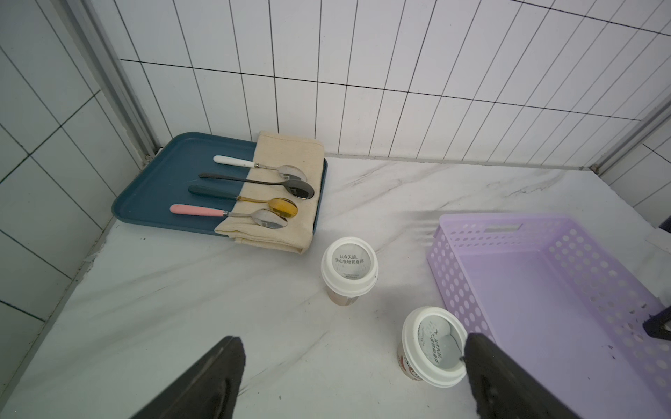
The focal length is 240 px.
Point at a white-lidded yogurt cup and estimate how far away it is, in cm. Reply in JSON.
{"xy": [350, 268], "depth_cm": 29.1}
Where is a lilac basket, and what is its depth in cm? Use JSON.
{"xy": [534, 287], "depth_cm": 39.7}
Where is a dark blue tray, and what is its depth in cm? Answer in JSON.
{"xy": [159, 188], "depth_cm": 40.0}
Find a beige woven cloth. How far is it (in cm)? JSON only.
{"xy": [299, 152], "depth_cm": 47.7}
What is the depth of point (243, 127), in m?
0.495
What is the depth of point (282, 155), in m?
0.468
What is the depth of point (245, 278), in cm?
32.6
